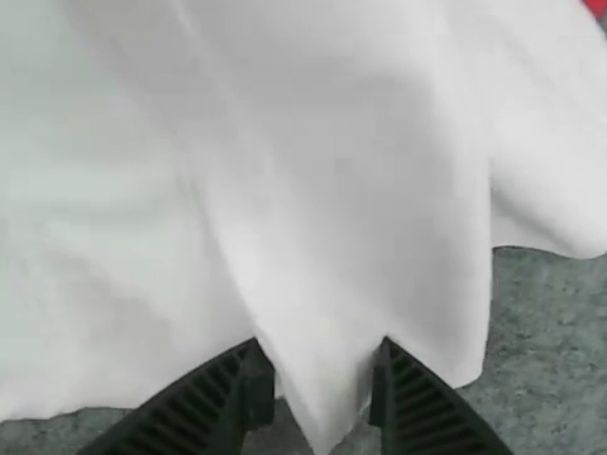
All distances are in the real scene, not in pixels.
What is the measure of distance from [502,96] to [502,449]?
2.57 inches

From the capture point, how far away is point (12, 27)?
10.5 cm

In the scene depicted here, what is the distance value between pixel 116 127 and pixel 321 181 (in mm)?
42

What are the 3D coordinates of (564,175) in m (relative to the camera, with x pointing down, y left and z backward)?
(-0.011, -0.056, -0.122)

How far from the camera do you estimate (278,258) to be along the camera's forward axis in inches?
4.80

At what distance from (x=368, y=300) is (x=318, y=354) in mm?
16

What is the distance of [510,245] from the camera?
139mm

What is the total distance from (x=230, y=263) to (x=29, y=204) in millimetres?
41

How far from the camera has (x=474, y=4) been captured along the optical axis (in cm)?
10.6

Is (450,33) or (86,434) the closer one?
(450,33)

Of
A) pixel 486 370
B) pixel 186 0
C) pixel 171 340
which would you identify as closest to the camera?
pixel 186 0

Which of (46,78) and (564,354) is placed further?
(564,354)

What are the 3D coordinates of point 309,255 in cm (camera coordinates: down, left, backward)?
(0.6, -0.1, -12.3)

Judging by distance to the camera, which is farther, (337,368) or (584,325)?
(584,325)

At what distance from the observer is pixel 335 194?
0.118 metres

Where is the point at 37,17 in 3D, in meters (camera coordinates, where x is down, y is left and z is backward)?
(-0.038, 0.048, -0.105)

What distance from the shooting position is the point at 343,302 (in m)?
0.126

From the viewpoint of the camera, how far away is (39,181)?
11.3 centimetres

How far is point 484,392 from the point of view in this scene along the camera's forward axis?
0.500 feet

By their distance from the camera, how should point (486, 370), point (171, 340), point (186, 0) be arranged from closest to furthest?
point (186, 0), point (171, 340), point (486, 370)

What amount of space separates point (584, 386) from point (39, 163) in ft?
0.489

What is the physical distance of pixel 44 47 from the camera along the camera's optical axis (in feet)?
0.350
